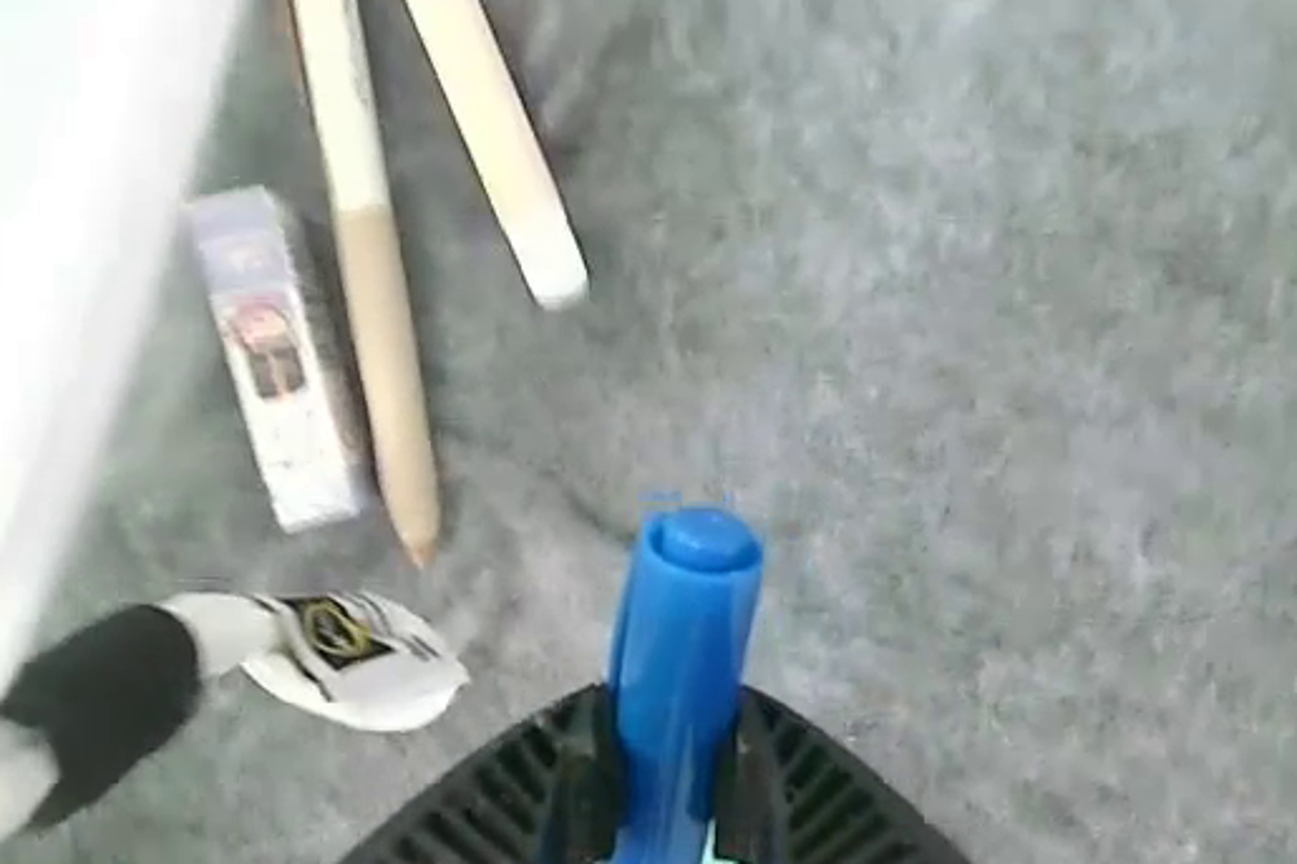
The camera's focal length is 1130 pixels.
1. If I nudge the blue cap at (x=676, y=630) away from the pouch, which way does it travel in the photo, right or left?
right
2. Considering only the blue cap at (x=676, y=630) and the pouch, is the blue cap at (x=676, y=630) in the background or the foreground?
the foreground
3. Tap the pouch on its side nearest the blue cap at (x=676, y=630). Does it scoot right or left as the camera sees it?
left
